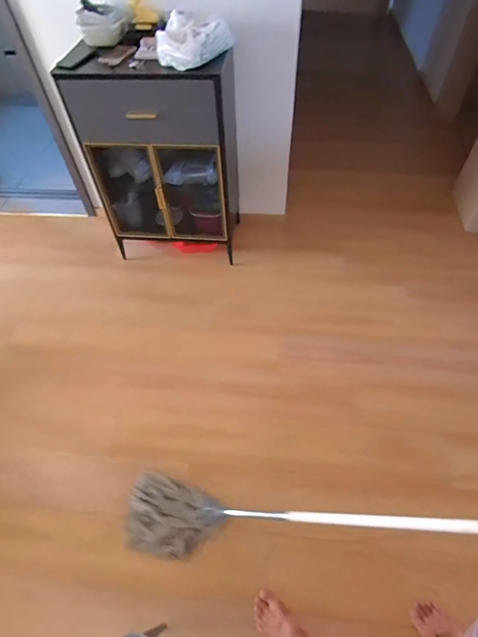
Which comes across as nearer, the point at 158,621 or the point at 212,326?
the point at 158,621

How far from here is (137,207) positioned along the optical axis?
1.642 meters

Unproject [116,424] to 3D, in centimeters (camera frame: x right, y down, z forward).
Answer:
(-45.1, 39.0, 137.8)

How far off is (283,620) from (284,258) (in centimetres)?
138.7

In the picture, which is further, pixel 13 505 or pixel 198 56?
pixel 13 505

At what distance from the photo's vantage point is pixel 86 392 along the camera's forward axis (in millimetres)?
1468

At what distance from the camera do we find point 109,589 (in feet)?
3.603

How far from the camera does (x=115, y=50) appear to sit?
124.6 cm

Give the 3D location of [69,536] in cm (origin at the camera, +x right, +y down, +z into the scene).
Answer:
(-53.2, 68.8, 117.4)

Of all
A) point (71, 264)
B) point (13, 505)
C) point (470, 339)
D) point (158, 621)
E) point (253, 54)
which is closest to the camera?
point (158, 621)

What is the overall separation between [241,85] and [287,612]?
1837mm

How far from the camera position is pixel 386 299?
166.3 centimetres

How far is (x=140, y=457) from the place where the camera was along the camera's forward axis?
4.237ft

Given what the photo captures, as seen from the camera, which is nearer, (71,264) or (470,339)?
(470,339)

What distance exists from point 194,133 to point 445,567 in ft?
5.197

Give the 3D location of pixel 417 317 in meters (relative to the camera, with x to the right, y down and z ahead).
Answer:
(0.777, -0.006, 1.627)

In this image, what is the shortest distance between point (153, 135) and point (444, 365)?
1416 mm

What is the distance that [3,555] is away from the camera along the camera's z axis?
1167 millimetres

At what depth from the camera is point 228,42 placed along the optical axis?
1.185 meters

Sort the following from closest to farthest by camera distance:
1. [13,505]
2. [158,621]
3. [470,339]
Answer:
[158,621] → [13,505] → [470,339]

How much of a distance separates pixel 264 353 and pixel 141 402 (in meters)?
0.535

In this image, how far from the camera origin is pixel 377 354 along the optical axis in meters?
1.525

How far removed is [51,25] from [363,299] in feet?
5.114
